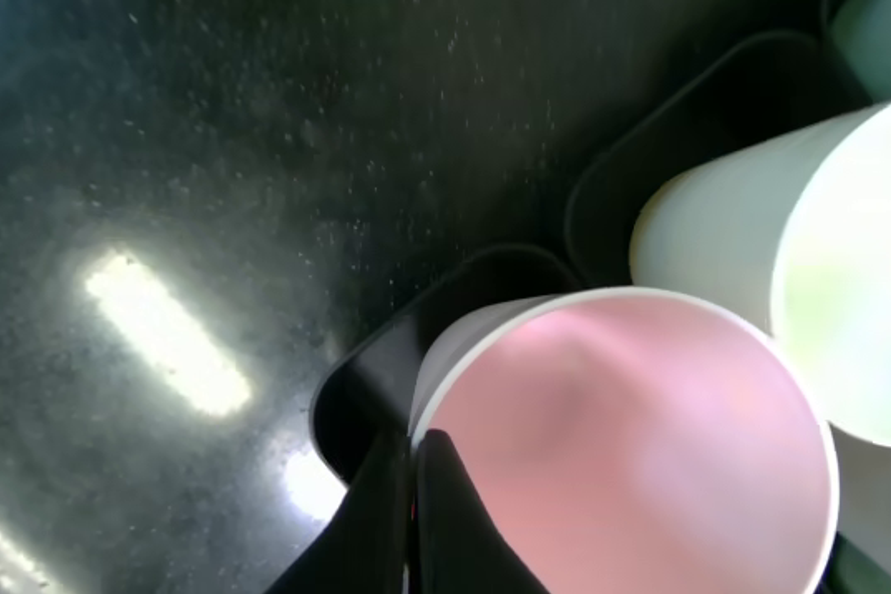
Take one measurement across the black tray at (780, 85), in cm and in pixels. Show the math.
True size ≈ 11.0 cm
Edges: (568, 249), (833, 52)
Size in the image = √((833 - 568)² + (249 - 52)²) = 330 px
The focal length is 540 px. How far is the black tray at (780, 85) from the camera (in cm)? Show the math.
Distance from the camera = focal length × true size / size in the image = 540 × 11.0 / 330 = 18.0 cm
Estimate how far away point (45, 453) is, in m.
0.189
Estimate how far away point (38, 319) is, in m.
0.183
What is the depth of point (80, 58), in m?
0.176
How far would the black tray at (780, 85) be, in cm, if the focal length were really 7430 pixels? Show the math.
Distance from the camera = focal length × true size / size in the image = 7430 × 11.0 / 330 = 247.7 cm
